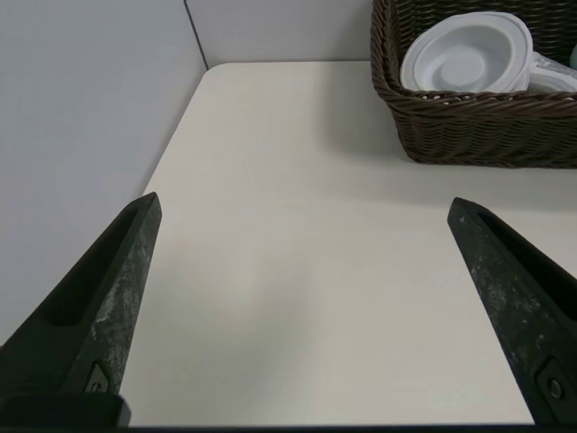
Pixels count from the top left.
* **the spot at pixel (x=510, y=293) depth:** 9.4cm
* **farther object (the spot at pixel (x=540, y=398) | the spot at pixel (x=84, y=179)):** the spot at pixel (x=84, y=179)
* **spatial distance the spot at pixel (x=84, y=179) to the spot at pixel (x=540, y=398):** 33.4cm
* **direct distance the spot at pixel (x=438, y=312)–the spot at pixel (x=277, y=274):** 12.5cm
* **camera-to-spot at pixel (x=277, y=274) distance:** 31.9cm
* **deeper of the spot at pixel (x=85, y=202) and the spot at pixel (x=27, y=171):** the spot at pixel (x=85, y=202)
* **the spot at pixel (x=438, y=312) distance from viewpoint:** 28.3cm
